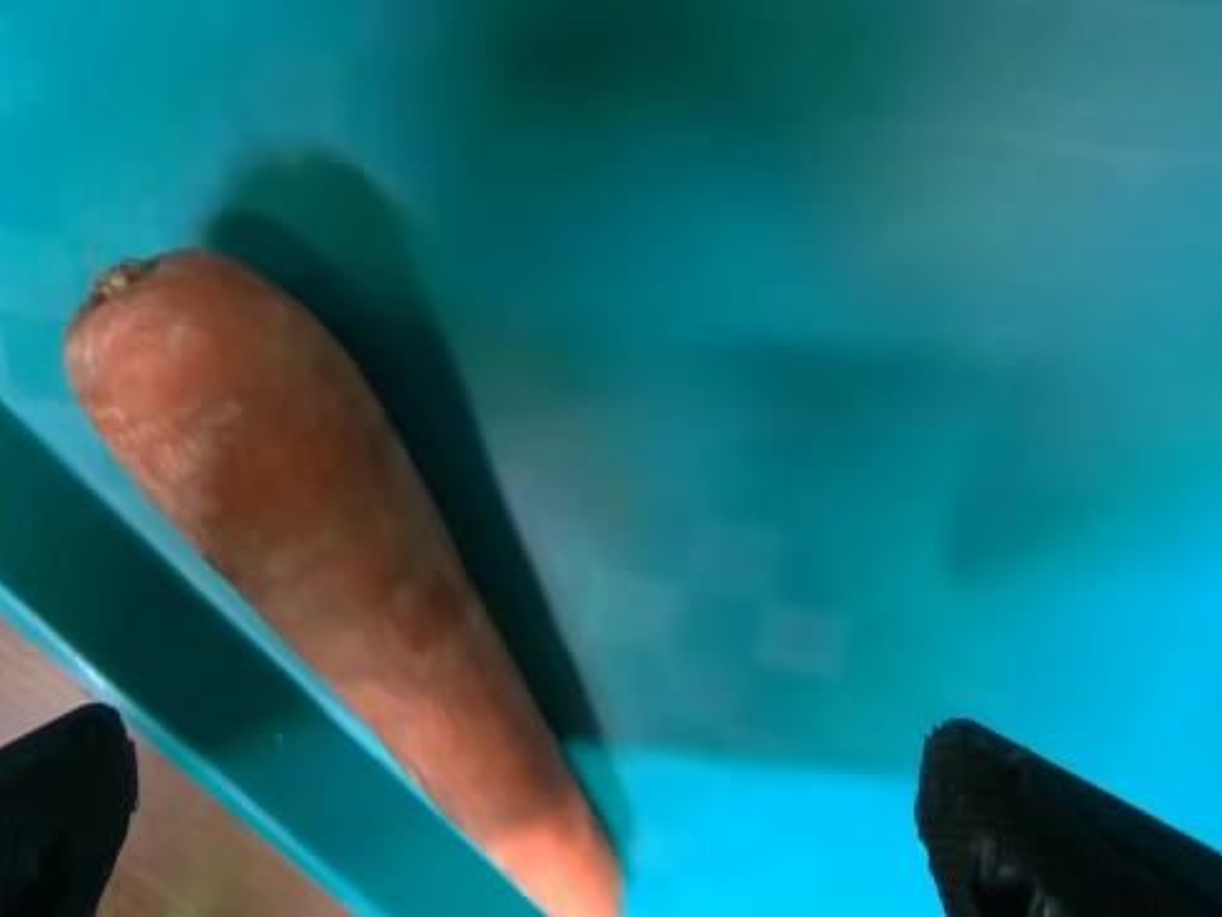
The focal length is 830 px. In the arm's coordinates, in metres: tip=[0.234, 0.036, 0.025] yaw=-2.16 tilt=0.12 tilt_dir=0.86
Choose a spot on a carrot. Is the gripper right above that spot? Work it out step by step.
Carrot: at (225, 393)
Going straight down, the gripper lands at: (549, 596)
Gap right in the picture: about -0.031 m
Gap up in the picture: about 0.042 m
Picture right, in the arm's axes = (cos(yaw), sin(yaw)) = (cos(-2.16), sin(-2.16)) = (-0.556, -0.831)
Picture up, in the arm's axes = (-sin(yaw), cos(yaw)) = (0.831, -0.556)
Move = gap right * picture right + gap up * picture up = -0.031 * (-0.556, -0.831) + 0.042 * (0.831, -0.556) = (0.052, 0.002) m
New position = tip + move = (0.234, 0.036) + (0.052, 0.002) = (0.286, 0.038) m
Distance to move = sqrt(0.052^2 + 0.002^2) = 0.052 m
Lined up (within 0.02 m)? 0.052 >= 0.02, so no
